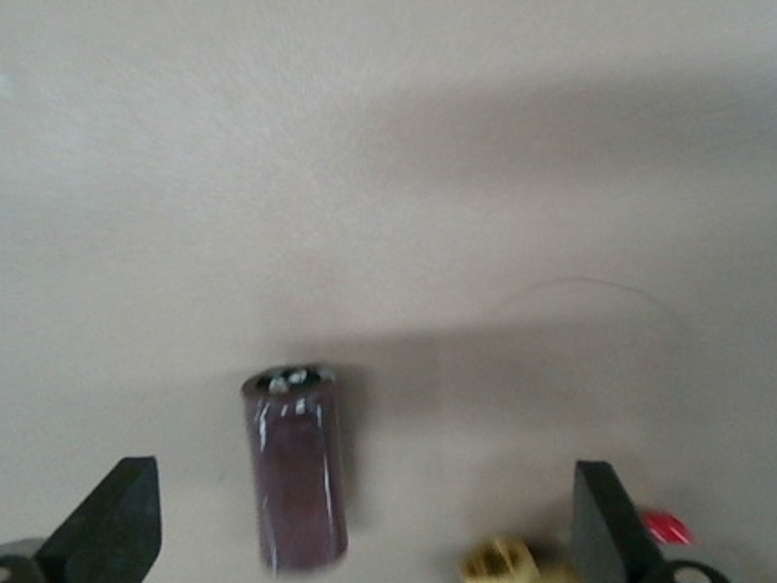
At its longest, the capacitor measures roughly 0.064 meters.
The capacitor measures 0.028 meters across.
